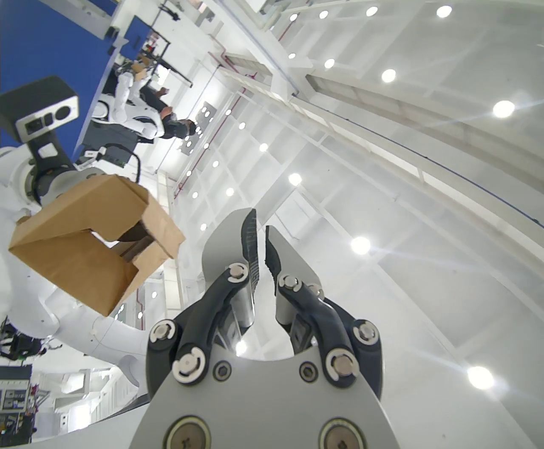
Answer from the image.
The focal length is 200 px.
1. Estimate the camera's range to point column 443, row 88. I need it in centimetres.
Estimated at 332 cm.
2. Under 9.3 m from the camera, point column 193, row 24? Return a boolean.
true
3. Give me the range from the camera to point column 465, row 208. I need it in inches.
121 in, roughly.
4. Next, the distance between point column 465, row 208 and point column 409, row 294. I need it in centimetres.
roughly 165 cm
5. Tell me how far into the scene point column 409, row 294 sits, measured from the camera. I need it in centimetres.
About 332 cm from the camera.
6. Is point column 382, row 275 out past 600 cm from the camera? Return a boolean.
false
